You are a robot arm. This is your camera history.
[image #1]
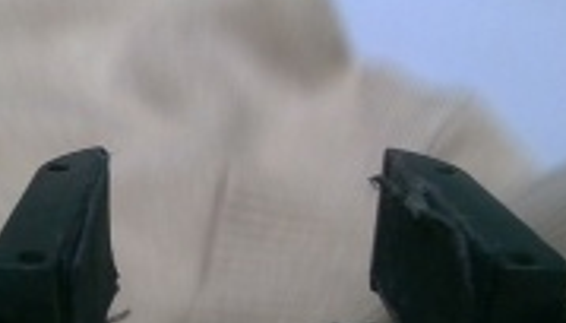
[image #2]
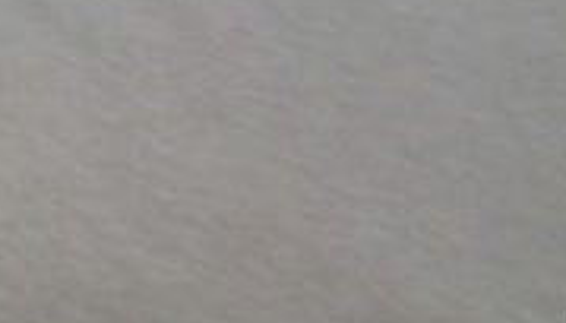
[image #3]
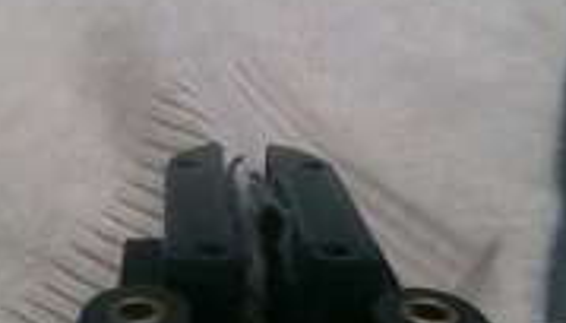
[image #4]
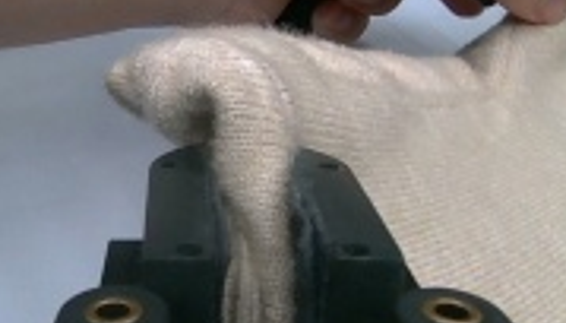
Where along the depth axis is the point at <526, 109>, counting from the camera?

9.5 in

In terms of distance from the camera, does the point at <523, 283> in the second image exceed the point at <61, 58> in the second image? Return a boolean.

false

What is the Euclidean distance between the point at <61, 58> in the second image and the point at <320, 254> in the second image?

4.4 in

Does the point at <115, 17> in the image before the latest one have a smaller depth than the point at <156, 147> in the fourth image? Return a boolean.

true

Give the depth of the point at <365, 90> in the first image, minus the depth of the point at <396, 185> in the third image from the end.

1.4 in

